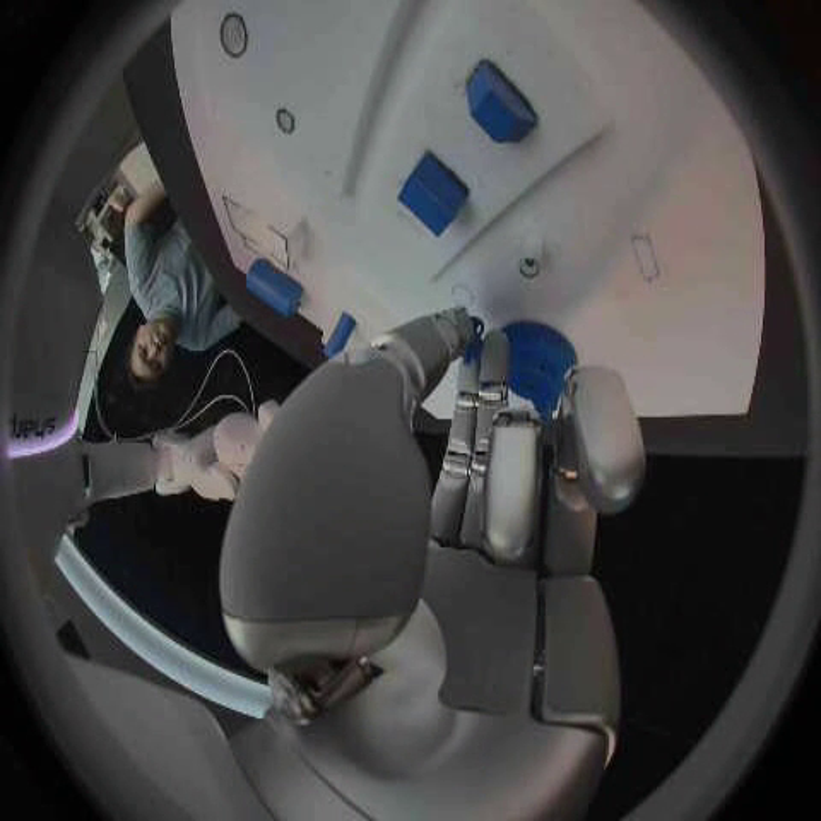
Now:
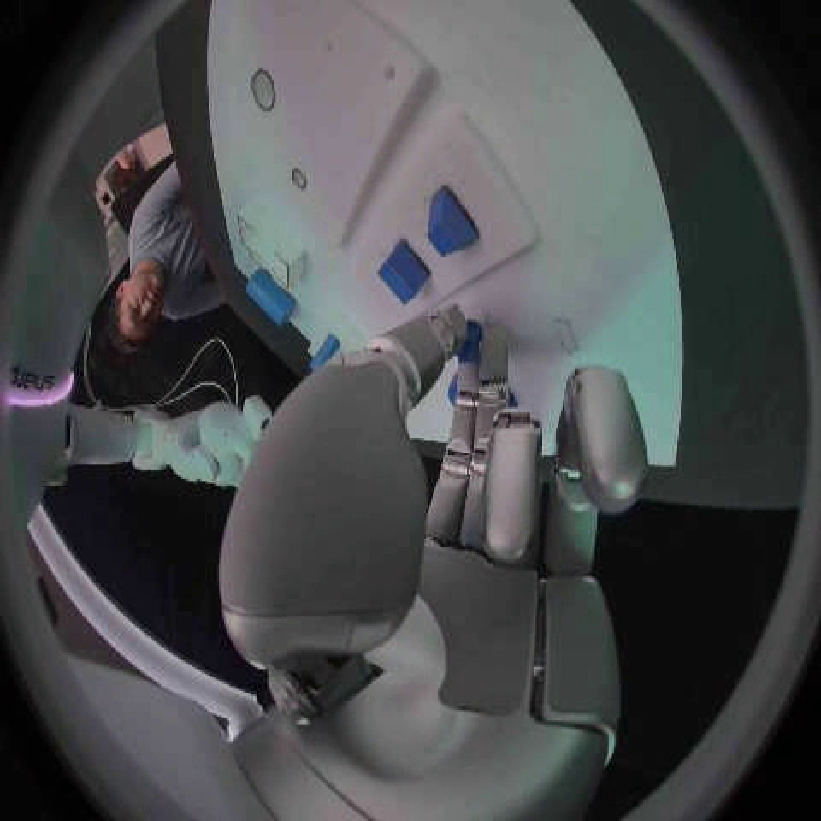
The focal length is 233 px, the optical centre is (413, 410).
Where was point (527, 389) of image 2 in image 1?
[592, 337]
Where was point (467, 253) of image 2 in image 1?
[521, 150]
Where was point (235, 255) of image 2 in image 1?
[231, 252]
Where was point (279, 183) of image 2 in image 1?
[263, 137]
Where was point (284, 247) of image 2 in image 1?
[279, 215]
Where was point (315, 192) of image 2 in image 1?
[306, 131]
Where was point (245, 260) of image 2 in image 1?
[241, 254]
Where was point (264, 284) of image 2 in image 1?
[264, 274]
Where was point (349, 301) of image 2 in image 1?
[362, 265]
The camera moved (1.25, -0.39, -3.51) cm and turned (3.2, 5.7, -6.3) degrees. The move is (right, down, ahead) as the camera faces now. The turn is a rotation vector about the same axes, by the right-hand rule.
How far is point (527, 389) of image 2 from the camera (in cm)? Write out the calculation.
Same point in image 1: (592, 337)
Lens distortion: too large to triangulate
Estimated depth: about 15.1 cm
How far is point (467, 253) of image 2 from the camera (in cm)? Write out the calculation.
Same point in image 1: (521, 150)
Lens distortion: too large to triangulate
Estimated depth: about 9.6 cm
